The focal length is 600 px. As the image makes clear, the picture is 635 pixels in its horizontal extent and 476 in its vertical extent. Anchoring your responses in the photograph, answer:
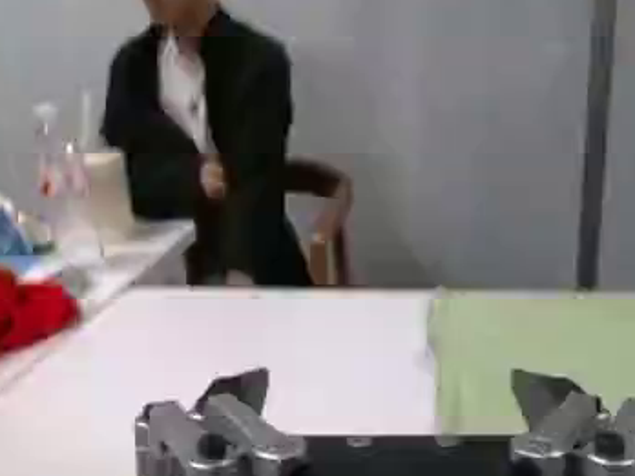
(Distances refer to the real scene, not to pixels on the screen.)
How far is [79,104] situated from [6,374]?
1584mm

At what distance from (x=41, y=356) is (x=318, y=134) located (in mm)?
1422

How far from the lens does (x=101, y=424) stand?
51.3 centimetres

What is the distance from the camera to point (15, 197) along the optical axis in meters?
2.144

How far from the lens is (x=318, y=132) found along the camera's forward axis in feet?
6.393

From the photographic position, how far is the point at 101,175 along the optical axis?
0.945 m

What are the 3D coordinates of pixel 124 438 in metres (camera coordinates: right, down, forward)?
(-0.153, 0.160, 0.492)

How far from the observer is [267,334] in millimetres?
641

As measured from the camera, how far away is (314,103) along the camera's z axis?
6.306 ft

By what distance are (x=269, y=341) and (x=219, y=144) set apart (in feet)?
1.793

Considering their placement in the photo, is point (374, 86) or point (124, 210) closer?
point (124, 210)

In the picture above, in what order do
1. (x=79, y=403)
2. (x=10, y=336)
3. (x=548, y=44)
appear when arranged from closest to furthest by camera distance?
(x=79, y=403) → (x=10, y=336) → (x=548, y=44)

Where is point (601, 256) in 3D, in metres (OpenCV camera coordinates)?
(0.917, 0.059, 1.886)

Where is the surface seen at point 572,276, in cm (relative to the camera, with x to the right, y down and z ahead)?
(84.1, 12.6, 193.5)

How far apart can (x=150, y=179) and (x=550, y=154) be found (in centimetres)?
126.7

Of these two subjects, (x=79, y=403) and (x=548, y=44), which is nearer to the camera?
(x=79, y=403)

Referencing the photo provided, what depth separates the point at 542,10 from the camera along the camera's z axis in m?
1.712

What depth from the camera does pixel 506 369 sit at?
1.779 ft

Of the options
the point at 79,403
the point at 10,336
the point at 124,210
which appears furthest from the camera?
the point at 124,210

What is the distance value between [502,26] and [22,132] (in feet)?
5.211

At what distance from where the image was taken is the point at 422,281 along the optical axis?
6.689ft

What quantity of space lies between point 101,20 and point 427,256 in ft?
4.203

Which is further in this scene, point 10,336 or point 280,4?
point 280,4
